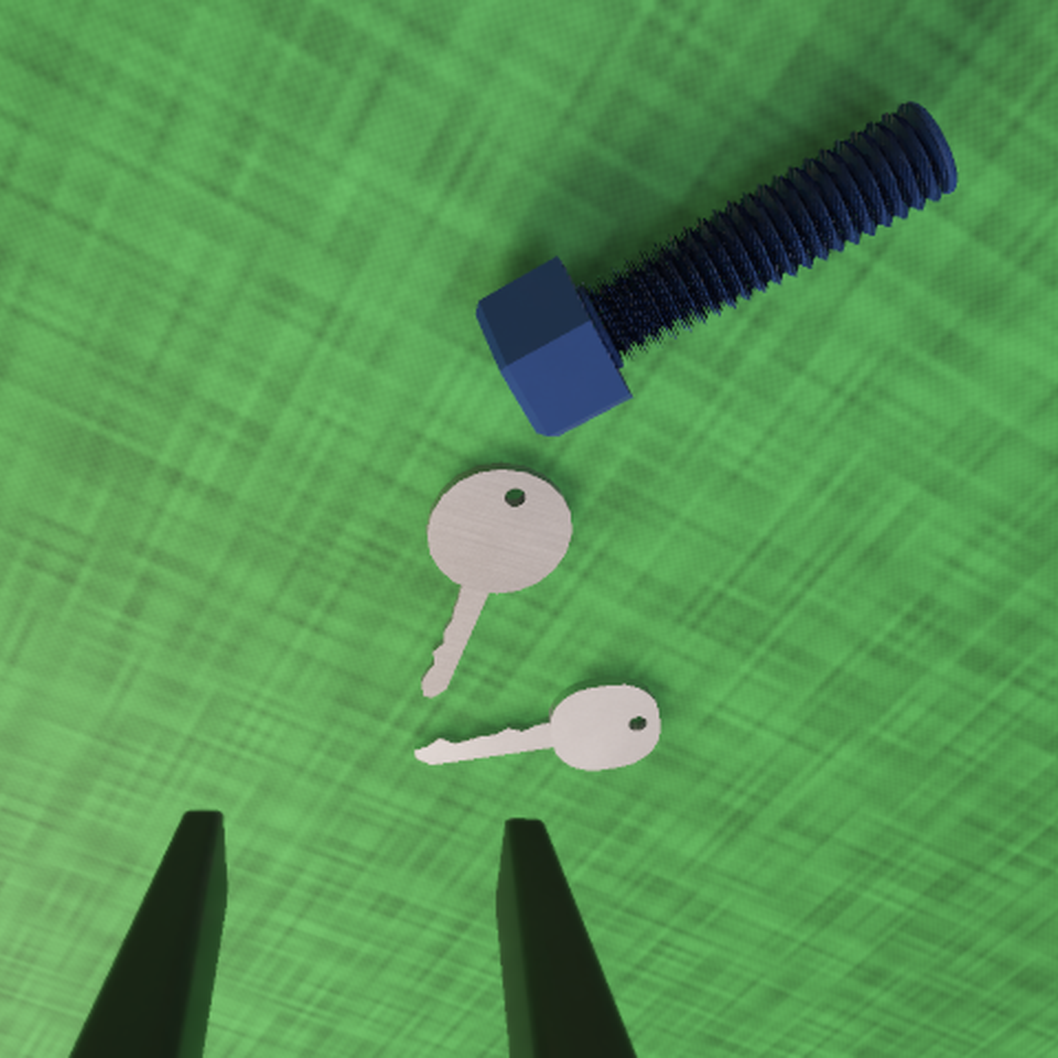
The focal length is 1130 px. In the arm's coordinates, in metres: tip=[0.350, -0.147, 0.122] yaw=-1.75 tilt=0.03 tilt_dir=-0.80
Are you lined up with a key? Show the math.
Key: pixel (490, 547)
Where the gripper would land: (367, 465)
Error right in the image ≈ 0.024 m
Error up in the image ≈ -0.016 m
Image right, in the arm's axes = (cos(yaw), sin(yaw)) = (cos(-1.75), sin(-1.75)) = (-0.178, -0.984)
Image up, in the arm's axes = (-sin(yaw), cos(yaw)) = (0.984, -0.178)
Move = error right · image right + error up · image up = 0.024 · (-0.178, -0.984) + (-0.016) · (0.984, -0.178) = (-0.020, -0.021) m
Target = tip + move = (0.350, -0.147) + (-0.020, -0.021) = (0.330, -0.168) m
Distance to move = √((-0.020)² + (-0.021)²) = 0.029 m
Lined up (within 0.02 m)? 0.029 ≥ 0.02, so no
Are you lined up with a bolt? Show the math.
Bolt: pixel (710, 265)
Where the gripper would land: (367, 465)
Error right in the image ≈ 0.053 m
Error up in the image ≈ 0.046 m
Image right, in the arm's axes = (cos(yaw), sin(yaw)) = (cos(-1.75), sin(-1.75)) = (-0.178, -0.984)
Image up, in the arm's axes = (-sin(yaw), cos(yaw)) = (0.984, -0.178)
Move = error right · image right + error up · image up = 0.053 · (-0.178, -0.984) + 0.046 · (0.984, -0.178) = (0.036, -0.060) m
Target = tip + move = (0.350, -0.147) + (0.036, -0.060) = (0.386, -0.207) m
Distance to move = √(0.036² + (-0.060)²) = 0.070 m
Lined up (within 0.02 m)? 0.070 ≥ 0.02, so no
